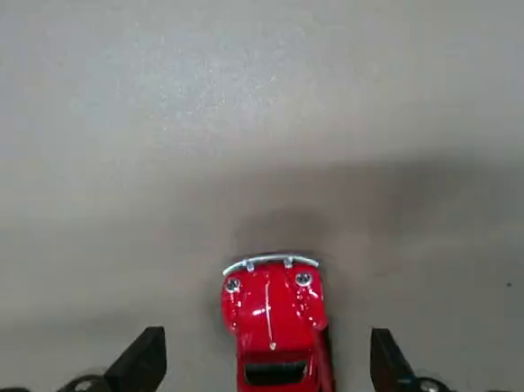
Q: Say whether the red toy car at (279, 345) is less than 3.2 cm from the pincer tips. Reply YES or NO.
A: YES
